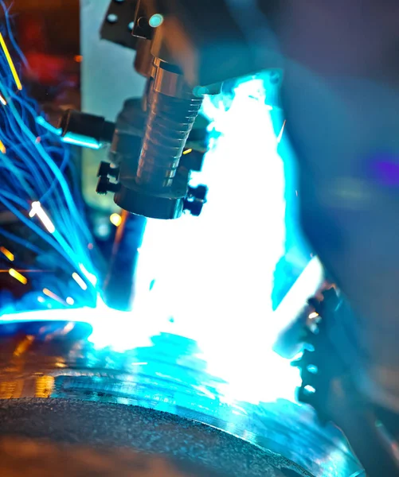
How far does the metal cylinder @ (165, 139) lie from the point of view of this shot? Use centimetres. No need to be exact. 42 cm.
would the metal cylinder @ (165, 139) be more than 6 cm across No.
